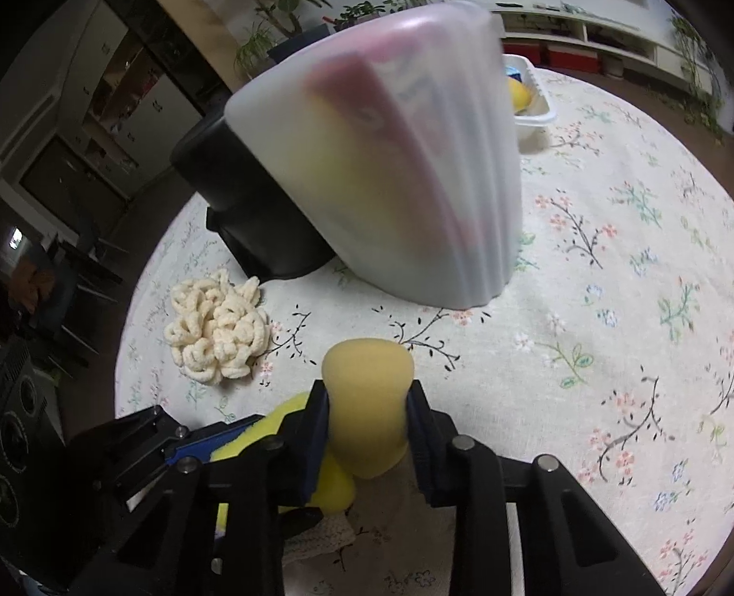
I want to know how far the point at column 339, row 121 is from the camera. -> That's 7.1 cm.
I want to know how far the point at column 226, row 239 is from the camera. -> That's 17.0 cm.
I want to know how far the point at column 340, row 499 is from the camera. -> That's 9.3 cm.
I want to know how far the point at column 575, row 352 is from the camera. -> That's 10.6 cm.
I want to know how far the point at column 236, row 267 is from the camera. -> That's 22.7 cm.
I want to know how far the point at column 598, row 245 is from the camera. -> That's 12.3 cm.
